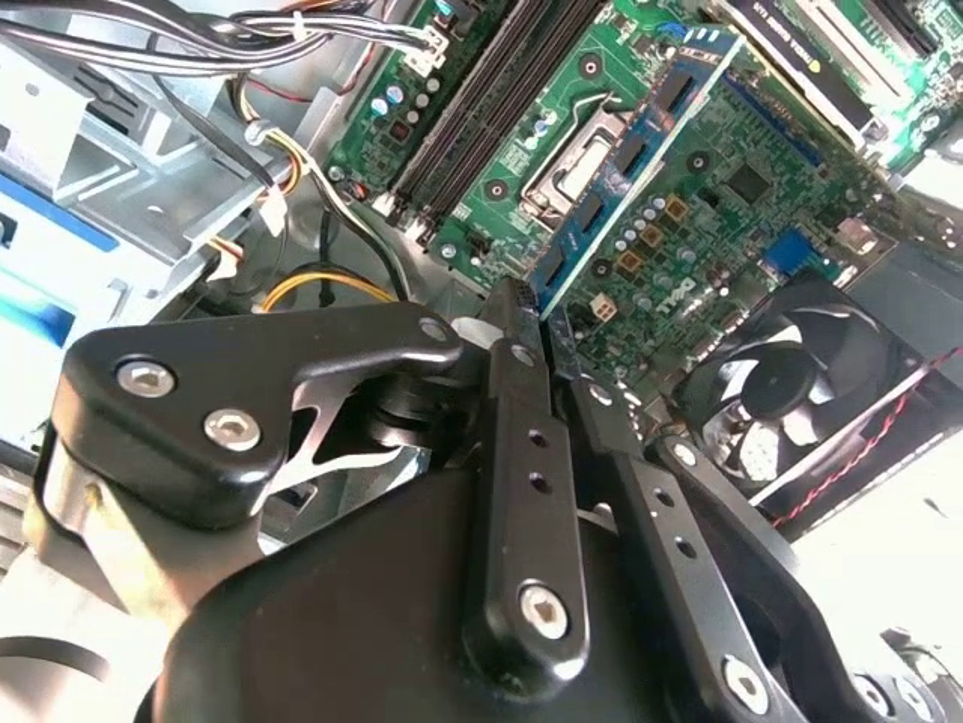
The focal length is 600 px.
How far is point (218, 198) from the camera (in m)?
0.23
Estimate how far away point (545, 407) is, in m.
0.11
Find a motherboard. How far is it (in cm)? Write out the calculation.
Location: (780, 143)
Edge pixels: (361, 201), (909, 201)
Span in the image = 909 − 361 = 548 px
Real span ≈ 25.5 cm
Distance from the camera = focal length × real span ÷ span in the image = 600 × 25.5 ÷ 548 = 27.9 cm
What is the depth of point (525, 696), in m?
0.06
